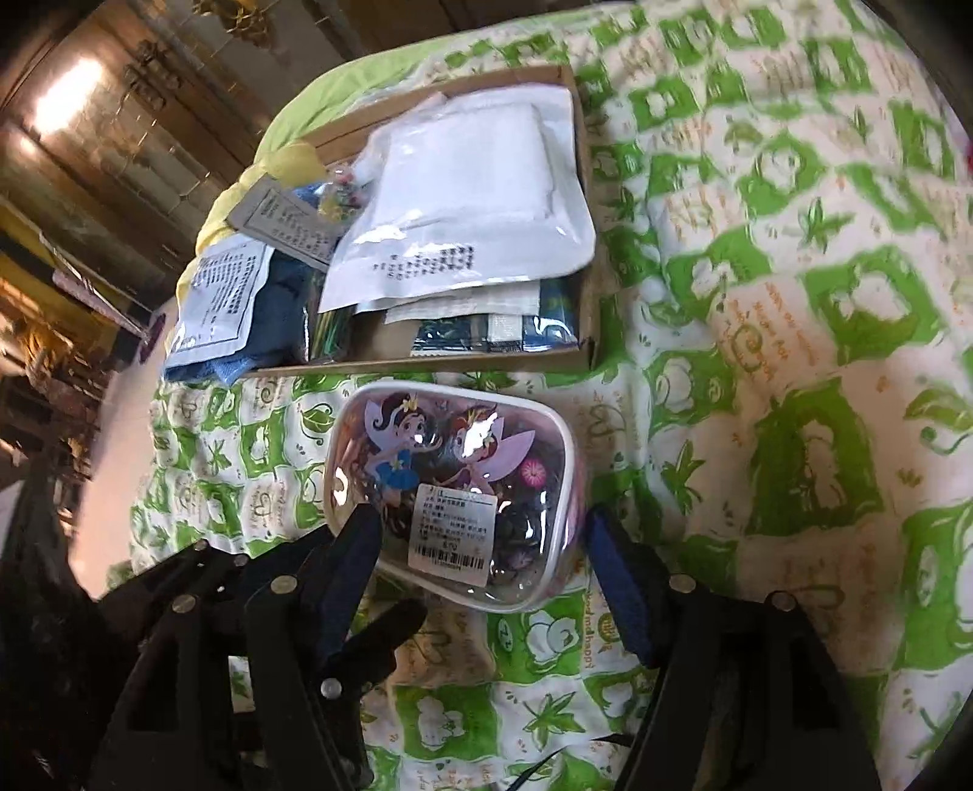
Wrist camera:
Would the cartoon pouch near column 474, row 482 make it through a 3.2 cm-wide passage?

No.

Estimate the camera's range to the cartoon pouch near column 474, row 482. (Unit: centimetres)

Around 11.3 cm.

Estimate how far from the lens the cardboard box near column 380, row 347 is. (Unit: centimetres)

Around 18.3 cm.

